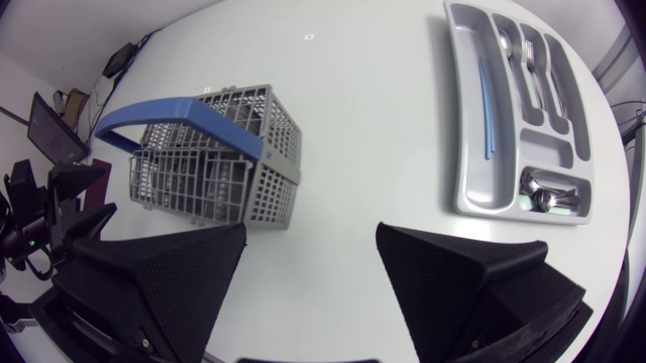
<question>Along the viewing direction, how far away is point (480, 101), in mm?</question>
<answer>Looks like 269 mm.</answer>
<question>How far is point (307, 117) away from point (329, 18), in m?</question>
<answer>Estimated: 0.234 m.</answer>
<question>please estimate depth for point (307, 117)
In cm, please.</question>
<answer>Approximately 34.0 cm.</answer>
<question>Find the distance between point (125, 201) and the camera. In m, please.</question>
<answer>That's 0.431 m.</answer>
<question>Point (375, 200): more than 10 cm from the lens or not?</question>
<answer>Yes.</answer>
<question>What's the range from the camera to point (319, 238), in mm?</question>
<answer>Maybe 289 mm.</answer>
